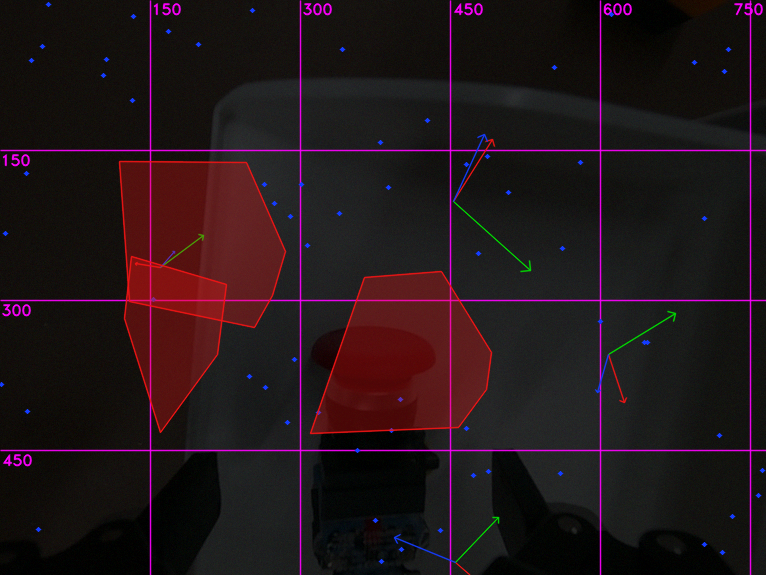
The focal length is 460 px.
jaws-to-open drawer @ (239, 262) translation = 1 in left; 3 in up; 0 in back
